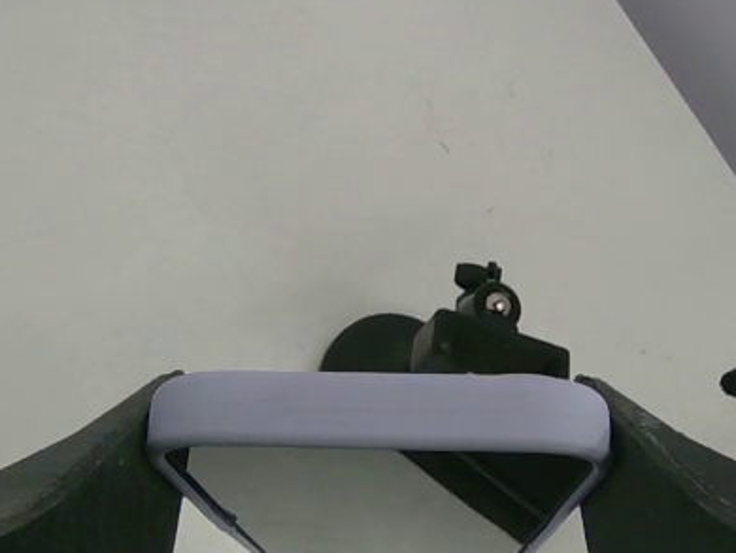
Seen from the camera, of the phone @ <380, 495> and point <102, 501> the further one is the phone @ <380, 495>.
From the viewpoint of this photo, point <382, 119> is 629 mm away.
Measured point to point, the phone @ <380, 495> and point <408, 0> are 634 mm apart.
The depth of point <472, 206> is 620 mm.
Between point <408, 0> and point <23, 50>, the greater distance from the camera belongs to point <408, 0>.
